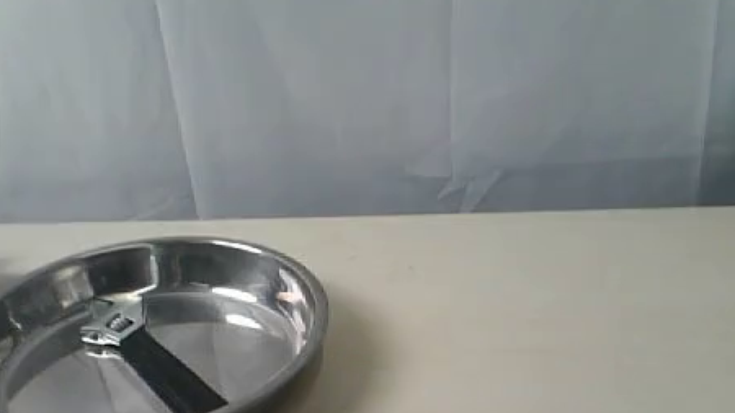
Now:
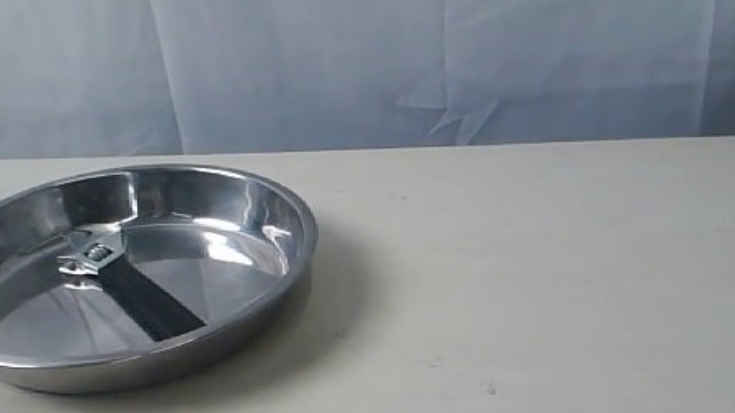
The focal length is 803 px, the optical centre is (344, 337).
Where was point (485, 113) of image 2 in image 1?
[489, 182]
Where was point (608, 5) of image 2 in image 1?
[606, 84]
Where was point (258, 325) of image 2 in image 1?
[273, 402]
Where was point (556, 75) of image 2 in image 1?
[557, 148]
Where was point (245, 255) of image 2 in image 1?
[259, 324]
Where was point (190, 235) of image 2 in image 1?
[206, 304]
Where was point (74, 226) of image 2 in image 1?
[96, 295]
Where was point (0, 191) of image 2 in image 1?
[24, 258]
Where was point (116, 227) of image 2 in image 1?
[136, 297]
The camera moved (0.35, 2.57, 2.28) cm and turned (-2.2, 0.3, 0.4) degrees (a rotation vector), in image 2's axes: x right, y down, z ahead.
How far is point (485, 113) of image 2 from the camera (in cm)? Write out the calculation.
Match in image 1: (489, 182)
Lens distortion: small
With the camera's turn undone = (489, 182) rotated by (2.2, -0.3, -0.4) degrees = (485, 149)
Parallax in y = 149 - 113 = 36 px
Pixels from centre = 149 - 337 = -188 px
Depth = (focal length * move down - pixels from centre * move ahead) / parallax = (803 * 2.57 - (-188) * 2.28) / 36 = (2063.71 - (-428.64)) / 36 = 2492.35 / 36 = 69.2 cm
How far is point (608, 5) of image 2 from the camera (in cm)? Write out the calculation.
Match in image 1: (606, 84)
Lens distortion: small
With the camera's turn undone = (606, 84) rotated by (2.2, -0.3, -0.4) degrees = (603, 48)
Parallax in y = 48 - 5 = 43 px
Pixels from centre = 48 - 337 = -289 px
Depth = (focal length * move down - pixels from centre * move ahead) / parallax = (803 * 2.57 - (-289) * 2.28) / 43 = (2063.71 - (-658.92)) / 43 = 2722.63 / 43 = 63.3 cm
